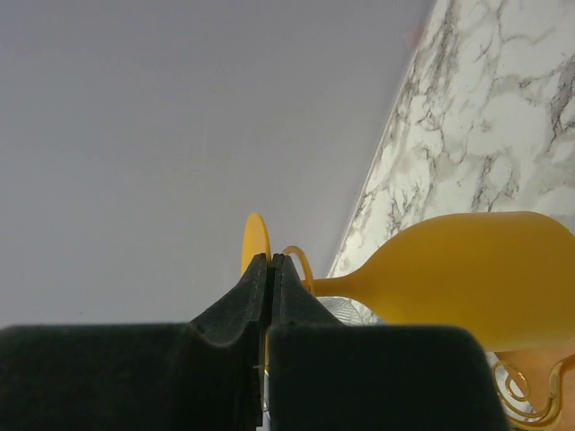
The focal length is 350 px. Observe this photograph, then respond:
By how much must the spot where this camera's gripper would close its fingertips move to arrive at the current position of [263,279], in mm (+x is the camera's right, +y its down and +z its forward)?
(-3, 0, -37)

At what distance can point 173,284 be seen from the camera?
2.151ft

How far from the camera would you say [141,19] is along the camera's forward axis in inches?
15.07

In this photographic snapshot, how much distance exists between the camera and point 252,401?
0.219ft

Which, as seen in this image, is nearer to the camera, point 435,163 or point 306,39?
point 306,39

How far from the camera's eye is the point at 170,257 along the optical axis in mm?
612

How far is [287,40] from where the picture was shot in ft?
1.496

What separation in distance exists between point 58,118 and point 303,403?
1.604 ft

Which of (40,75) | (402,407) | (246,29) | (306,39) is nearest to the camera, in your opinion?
(402,407)

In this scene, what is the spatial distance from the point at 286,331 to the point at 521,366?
45.7cm

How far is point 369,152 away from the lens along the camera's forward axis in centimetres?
62.4

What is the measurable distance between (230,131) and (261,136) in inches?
1.93

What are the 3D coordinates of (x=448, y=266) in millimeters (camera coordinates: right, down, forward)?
(67, 20, 147)

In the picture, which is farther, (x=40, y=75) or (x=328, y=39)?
(x=328, y=39)

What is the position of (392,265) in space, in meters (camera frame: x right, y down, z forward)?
(0.045, 0.021, 0.155)

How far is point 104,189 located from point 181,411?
1.703 feet

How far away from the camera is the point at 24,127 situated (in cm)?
40.3

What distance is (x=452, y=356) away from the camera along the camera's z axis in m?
0.031

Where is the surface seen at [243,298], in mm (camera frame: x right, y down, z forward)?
(-13, 22, 96)

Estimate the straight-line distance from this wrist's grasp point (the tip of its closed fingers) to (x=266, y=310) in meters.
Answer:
0.056

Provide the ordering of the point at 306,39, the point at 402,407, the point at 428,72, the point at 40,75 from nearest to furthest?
the point at 402,407 → the point at 40,75 → the point at 306,39 → the point at 428,72

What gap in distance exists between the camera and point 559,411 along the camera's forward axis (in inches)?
13.23

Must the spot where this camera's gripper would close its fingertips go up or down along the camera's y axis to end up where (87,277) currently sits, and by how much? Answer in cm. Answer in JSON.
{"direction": "down", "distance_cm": 7.7}

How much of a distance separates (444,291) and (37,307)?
647 mm

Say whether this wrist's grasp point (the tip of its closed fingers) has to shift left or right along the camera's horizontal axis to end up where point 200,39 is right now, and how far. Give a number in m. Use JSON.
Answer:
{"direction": "left", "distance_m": 0.101}

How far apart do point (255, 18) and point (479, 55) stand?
278 millimetres
